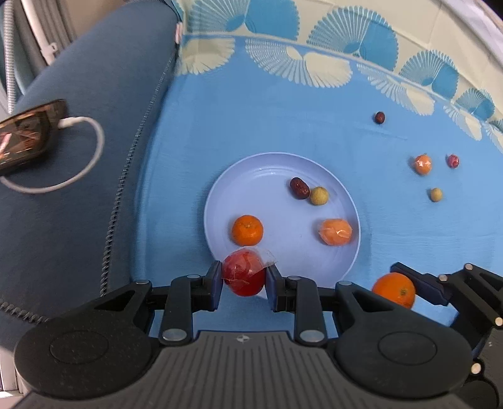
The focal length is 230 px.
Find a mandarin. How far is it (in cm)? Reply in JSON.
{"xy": [247, 230], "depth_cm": 26.1}
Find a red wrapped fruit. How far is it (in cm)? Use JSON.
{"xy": [244, 275], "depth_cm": 12.8}
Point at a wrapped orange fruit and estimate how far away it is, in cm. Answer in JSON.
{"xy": [422, 164], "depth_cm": 34.2}
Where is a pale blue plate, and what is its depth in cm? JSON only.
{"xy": [314, 267], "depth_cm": 27.0}
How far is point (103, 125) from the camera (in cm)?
21.4
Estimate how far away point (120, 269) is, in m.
0.224
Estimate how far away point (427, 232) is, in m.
0.306
